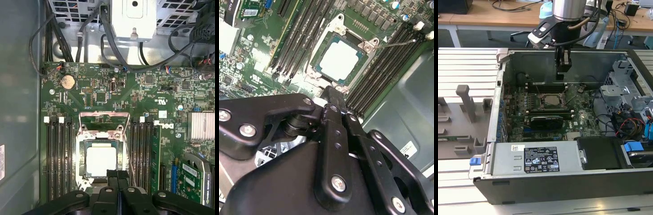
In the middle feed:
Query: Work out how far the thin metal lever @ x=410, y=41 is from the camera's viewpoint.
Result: 0.237 m
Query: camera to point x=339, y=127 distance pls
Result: 0.099 m
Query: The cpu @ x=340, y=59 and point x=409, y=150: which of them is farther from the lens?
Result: The cpu @ x=340, y=59
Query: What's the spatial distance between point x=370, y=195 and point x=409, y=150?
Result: 0.131 m
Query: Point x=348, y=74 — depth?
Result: 0.257 m
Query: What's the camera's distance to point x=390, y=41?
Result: 0.241 m
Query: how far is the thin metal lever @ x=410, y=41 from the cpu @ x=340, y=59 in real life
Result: 0.094 m
